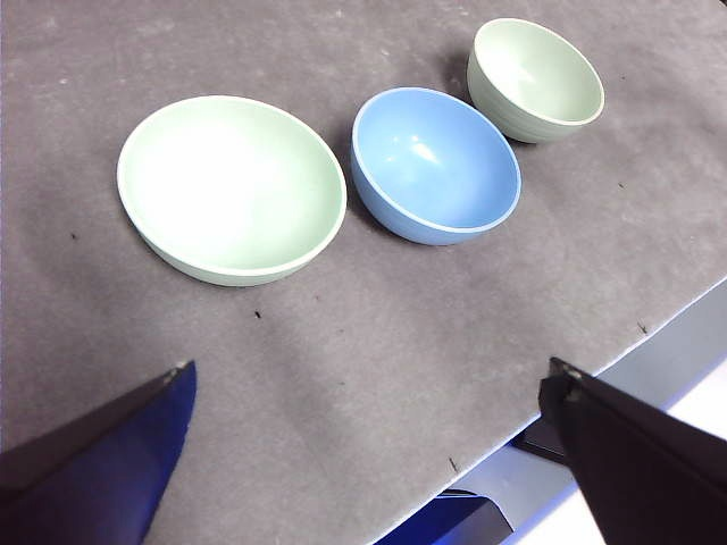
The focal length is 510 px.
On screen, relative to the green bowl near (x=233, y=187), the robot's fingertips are lower.
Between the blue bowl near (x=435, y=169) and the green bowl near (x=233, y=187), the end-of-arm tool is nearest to the green bowl.
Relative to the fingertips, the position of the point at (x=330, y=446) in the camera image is lower.
